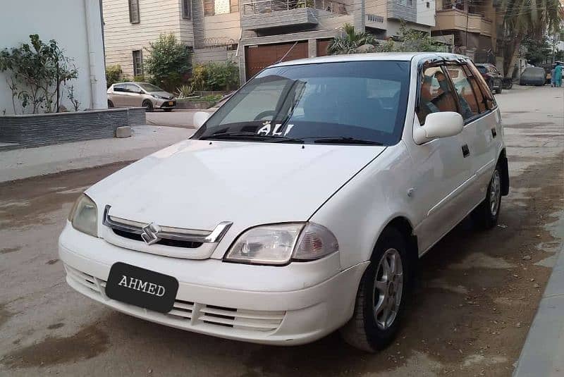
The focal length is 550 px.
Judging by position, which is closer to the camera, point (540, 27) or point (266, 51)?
point (266, 51)

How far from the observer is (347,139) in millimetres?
3516

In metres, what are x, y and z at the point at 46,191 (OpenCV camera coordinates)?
(-3.38, 0.04, 7.93)

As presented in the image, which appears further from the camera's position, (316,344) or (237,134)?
(237,134)

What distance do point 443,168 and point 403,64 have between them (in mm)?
815

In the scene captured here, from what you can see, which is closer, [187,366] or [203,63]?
[187,366]

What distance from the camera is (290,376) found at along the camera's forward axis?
292 cm

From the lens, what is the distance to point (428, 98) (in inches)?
158

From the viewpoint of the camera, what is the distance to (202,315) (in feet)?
8.70

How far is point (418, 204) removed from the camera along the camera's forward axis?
3406mm

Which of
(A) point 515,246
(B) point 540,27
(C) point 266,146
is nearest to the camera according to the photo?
(C) point 266,146

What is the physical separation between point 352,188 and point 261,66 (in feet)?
87.1

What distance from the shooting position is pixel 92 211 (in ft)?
10.5

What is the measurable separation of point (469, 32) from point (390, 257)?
137 feet

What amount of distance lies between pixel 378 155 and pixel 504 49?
45.9m

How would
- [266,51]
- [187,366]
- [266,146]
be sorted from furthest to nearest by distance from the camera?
[266,51], [266,146], [187,366]

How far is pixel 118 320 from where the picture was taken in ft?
11.7

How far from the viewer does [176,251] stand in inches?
106

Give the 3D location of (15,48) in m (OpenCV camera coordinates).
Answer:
(-5.78, -3.03, 12.02)

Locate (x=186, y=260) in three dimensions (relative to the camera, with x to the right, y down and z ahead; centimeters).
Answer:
(-46, 35, 268)

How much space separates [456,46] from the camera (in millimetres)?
39094

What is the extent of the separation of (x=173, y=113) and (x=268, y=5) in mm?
11449

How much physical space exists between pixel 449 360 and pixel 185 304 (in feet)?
4.92
